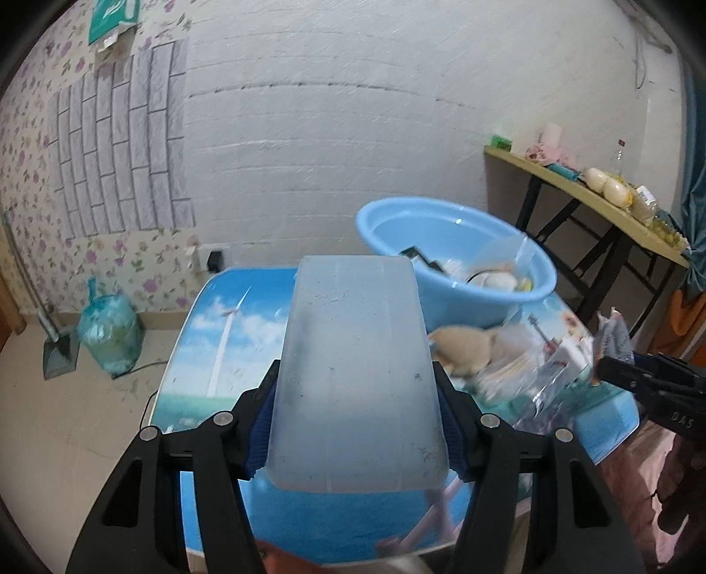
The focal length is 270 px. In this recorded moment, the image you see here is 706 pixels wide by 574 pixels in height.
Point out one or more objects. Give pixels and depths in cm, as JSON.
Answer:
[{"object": "frosted translucent plastic box", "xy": [353, 375], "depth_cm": 10.0}, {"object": "table", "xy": [212, 367], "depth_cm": 23.4}, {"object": "tan pouch", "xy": [463, 349], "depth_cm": 22.6}]

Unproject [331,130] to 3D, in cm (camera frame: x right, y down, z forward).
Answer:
(-6.3, -43.7, 62.4)

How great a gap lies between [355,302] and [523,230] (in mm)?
876

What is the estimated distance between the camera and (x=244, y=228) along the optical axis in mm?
755

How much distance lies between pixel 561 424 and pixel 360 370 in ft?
0.85

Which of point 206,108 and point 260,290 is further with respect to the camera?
point 206,108

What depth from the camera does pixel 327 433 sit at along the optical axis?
84 mm

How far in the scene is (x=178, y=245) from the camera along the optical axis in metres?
0.74

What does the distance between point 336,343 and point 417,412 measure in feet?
0.14

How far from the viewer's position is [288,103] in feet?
1.82

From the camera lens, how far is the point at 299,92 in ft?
1.77

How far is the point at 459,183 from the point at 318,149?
449mm

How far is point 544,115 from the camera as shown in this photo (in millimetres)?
612

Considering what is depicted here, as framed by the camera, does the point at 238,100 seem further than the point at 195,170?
No

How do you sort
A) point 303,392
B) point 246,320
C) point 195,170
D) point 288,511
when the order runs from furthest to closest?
point 195,170, point 246,320, point 288,511, point 303,392

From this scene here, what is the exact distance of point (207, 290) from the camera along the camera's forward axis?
0.33 meters

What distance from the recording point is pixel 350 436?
8.3cm

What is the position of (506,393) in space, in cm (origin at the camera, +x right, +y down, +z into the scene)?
(13.4, 8.6, 20.2)
